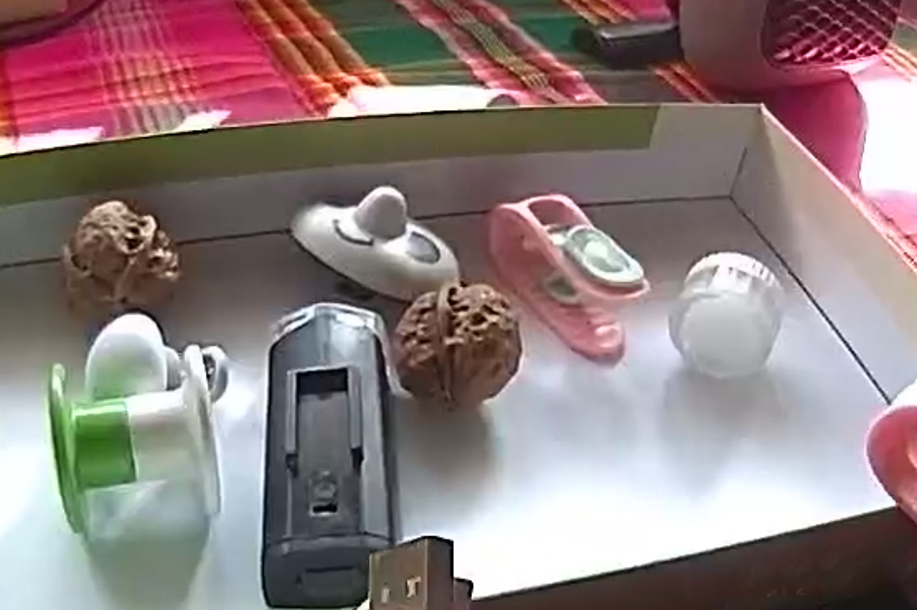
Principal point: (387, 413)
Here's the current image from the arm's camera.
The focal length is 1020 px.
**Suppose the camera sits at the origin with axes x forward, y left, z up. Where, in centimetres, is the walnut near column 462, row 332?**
(21.9, -1.5, 2.1)

